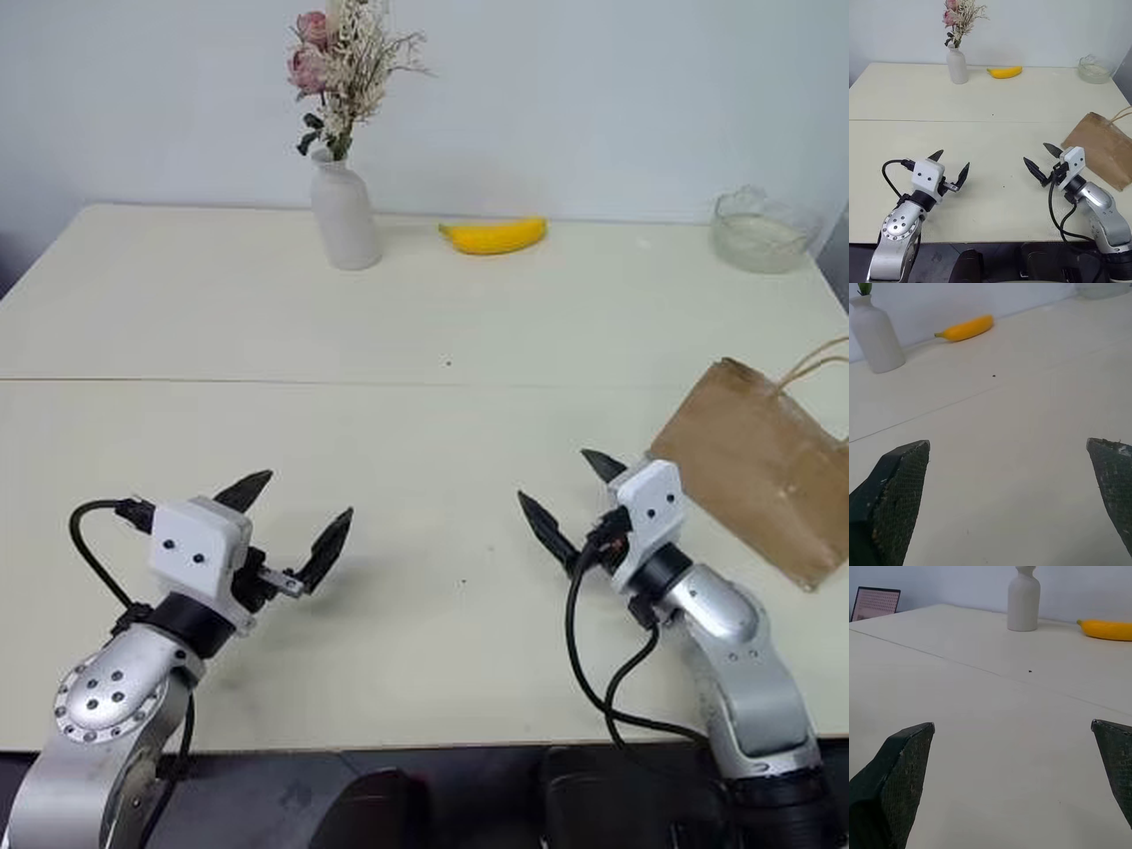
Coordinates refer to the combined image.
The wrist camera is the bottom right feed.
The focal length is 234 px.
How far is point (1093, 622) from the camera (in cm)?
53.1
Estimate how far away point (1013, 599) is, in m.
0.565
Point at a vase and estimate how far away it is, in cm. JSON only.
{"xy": [1025, 599], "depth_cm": 55.4}
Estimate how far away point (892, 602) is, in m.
1.056
